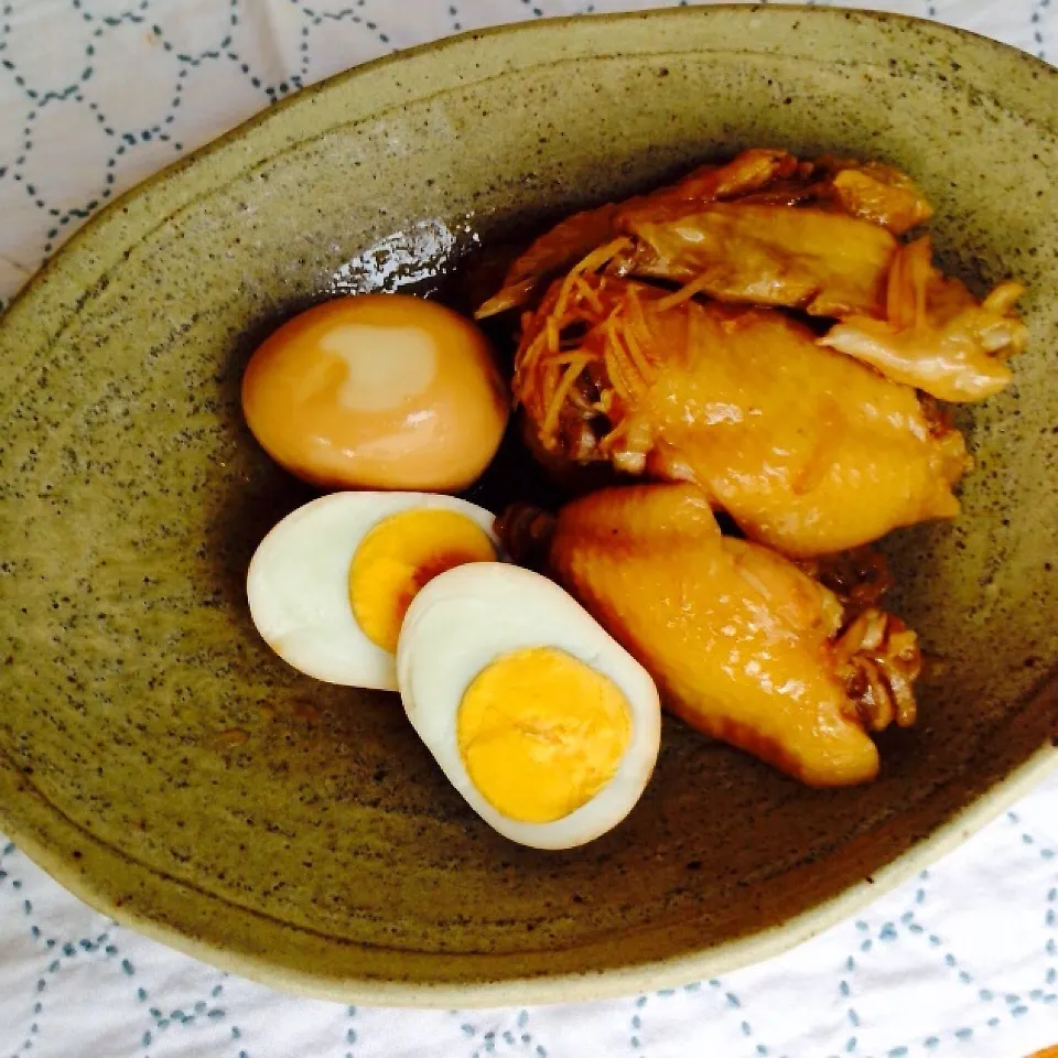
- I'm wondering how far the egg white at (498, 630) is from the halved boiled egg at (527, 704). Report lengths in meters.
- 0.014 meters
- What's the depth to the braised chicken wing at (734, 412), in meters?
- 0.280 meters
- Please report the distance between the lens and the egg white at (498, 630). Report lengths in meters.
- 0.282 meters
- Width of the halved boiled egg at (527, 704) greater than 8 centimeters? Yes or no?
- no
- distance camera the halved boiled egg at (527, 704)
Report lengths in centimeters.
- 28.0 centimeters
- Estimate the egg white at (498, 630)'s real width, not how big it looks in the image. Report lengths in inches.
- 1.5 inches
